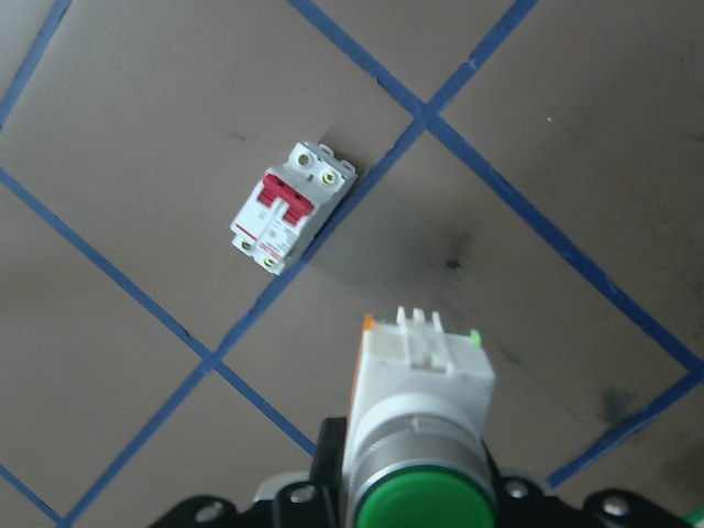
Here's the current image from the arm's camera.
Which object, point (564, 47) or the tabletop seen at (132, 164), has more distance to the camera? Of point (564, 47) and the tabletop seen at (132, 164), the one farther from the camera is the tabletop seen at (132, 164).
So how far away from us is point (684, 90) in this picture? The distance from the camera to point (684, 90) is 28.9 centimeters.
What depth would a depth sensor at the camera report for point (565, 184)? Looking through the camera, point (565, 184) is about 31.3 centimeters away.
